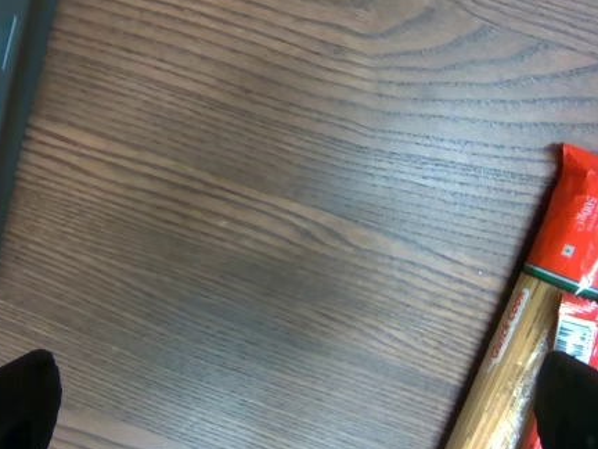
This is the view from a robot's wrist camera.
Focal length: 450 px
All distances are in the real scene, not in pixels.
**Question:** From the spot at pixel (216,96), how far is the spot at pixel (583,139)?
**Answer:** Estimated: 0.199 m.

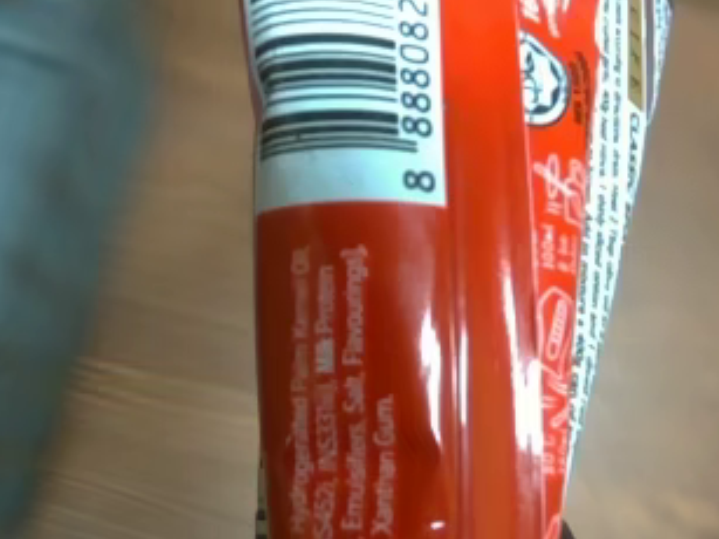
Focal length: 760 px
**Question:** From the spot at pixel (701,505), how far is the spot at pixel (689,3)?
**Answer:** Estimated: 0.368 m.

